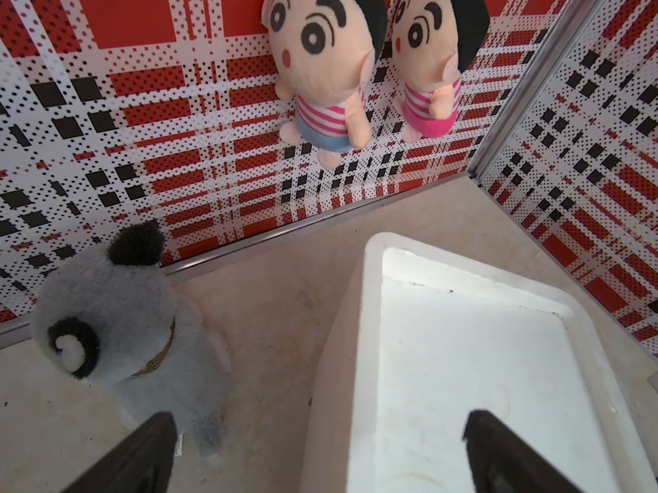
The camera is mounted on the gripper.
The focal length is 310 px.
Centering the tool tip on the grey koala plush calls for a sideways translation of 16.4 cm left.
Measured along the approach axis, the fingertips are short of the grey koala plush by 13.2 cm.
